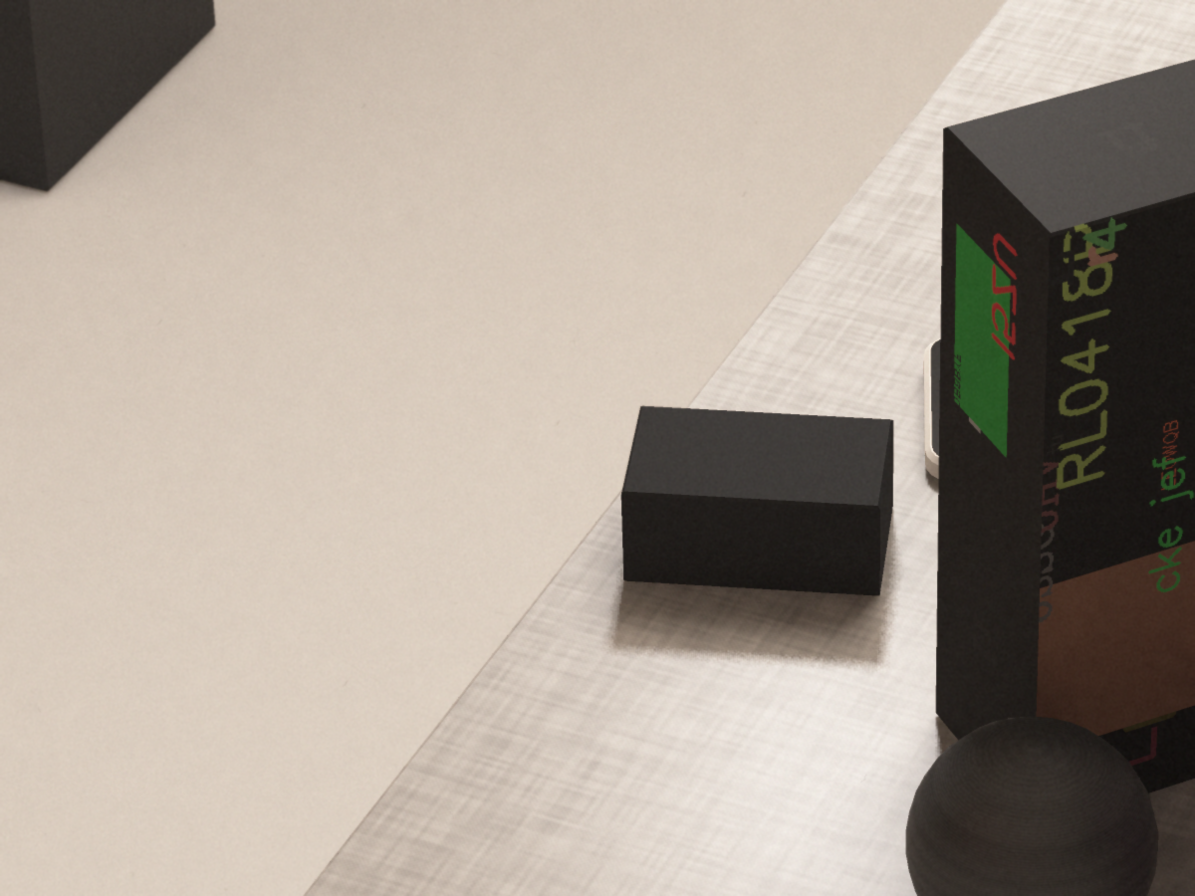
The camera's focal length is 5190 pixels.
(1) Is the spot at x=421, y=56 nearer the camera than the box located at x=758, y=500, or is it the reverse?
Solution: The nearer one is the box located at x=758, y=500.
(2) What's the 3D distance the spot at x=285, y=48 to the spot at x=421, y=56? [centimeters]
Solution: About 9 cm, straight-line.
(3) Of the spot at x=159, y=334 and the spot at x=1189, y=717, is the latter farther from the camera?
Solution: no
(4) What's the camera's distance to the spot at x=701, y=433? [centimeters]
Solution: I'd estimate 153 cm.
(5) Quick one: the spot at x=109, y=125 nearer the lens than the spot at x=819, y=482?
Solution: no
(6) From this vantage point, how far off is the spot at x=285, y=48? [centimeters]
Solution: Looks like 320 cm.
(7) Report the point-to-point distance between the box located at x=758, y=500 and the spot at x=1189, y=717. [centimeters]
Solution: Just about 15 cm.
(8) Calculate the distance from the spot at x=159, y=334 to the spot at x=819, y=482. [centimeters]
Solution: Approximately 148 cm.
